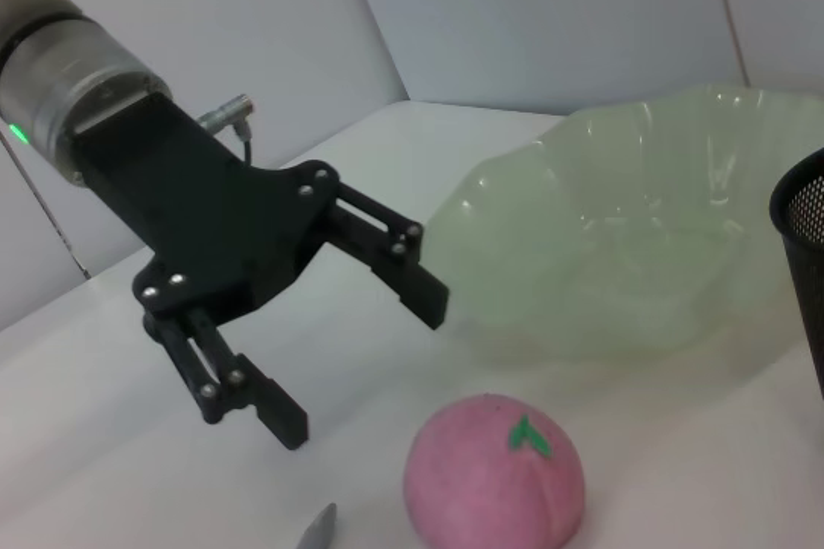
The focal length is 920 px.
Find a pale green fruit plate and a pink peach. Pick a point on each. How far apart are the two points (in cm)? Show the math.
Pale green fruit plate: at (627, 234), depth ~ 51.7 cm
Pink peach: at (493, 482), depth ~ 33.0 cm
Difference across the image ~ 13.5 cm
Depth difference = 51.7 - 33.0 = 18.7 cm
Total distance = sqrt(difference across the image**2 + depth difference**2) = sqrt(13.5**2 + 18.7**2) = 23.1 cm
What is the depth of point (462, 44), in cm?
80.0
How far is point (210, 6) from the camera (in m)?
0.846
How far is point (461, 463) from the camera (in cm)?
33.8
